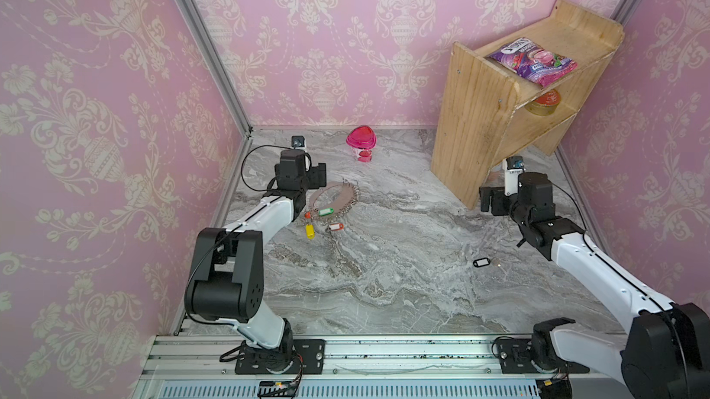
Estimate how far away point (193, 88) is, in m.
0.948
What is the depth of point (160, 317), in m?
0.800
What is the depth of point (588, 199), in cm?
107.1
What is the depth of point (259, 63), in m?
1.063
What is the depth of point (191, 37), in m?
0.944
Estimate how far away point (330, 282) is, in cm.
86.1
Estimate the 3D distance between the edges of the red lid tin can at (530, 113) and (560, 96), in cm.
10.1
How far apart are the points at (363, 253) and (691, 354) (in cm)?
67.8
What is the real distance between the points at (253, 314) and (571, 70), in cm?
81.7
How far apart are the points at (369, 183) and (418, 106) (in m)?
0.351
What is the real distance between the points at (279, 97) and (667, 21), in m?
1.151
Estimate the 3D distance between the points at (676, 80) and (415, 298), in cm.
82.7
